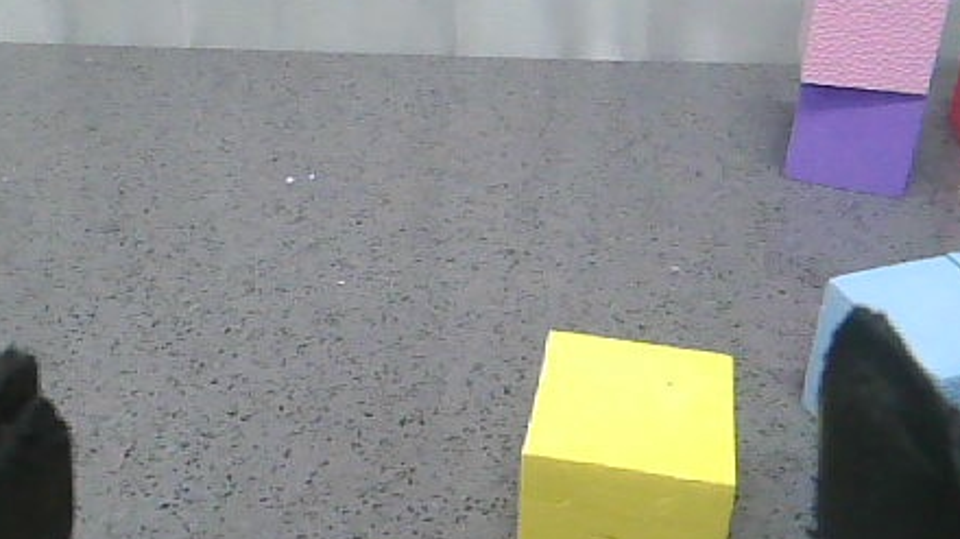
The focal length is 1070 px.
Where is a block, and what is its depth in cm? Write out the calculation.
Pixel: (627, 502)
Edge pixels: (522, 462), (733, 497)
Apparent span = √((733 − 522)² + (497 − 462)²) = 214 px
Physical span ≈ 5.9 cm
Distance = focal length × physical span ÷ apparent span = 1070 × 5.9 ÷ 214 = 29.5 cm
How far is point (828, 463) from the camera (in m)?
0.10
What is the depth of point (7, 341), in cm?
44.8
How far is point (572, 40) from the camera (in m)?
0.72
